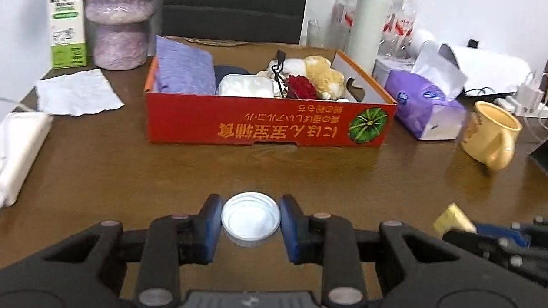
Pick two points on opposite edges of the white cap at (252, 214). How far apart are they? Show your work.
Physical span ~ 2.3 cm
Edges: (227, 235), (272, 199)
Span in the image = sqrt((272 - 227)**2 + (235 - 199)**2) = 58 px
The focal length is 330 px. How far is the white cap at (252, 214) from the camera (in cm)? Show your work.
Depth = focal length * physical span / span in the image = 330 * 2.3 / 58 = 13.1 cm
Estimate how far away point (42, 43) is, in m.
0.62
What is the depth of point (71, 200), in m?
0.28
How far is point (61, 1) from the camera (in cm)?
49.2
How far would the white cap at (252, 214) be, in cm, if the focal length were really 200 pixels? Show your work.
Depth = focal length * physical span / span in the image = 200 * 2.3 / 58 = 7.9 cm
